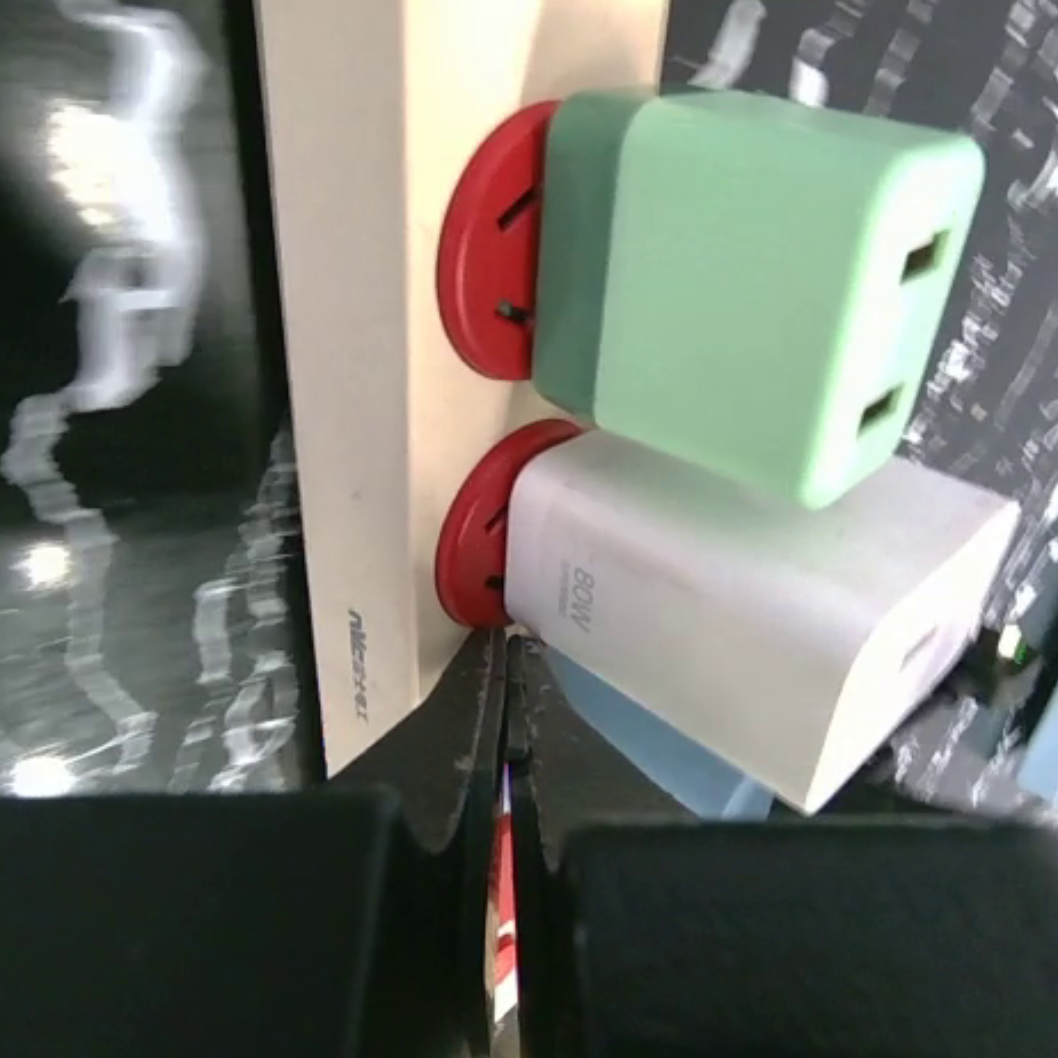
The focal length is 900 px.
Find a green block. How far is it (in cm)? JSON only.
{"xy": [749, 253], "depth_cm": 9.2}
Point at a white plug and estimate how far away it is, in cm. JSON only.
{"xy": [779, 630], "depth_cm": 10.5}
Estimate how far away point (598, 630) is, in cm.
12.8
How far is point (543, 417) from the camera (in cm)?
13.5
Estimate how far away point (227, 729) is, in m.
0.17
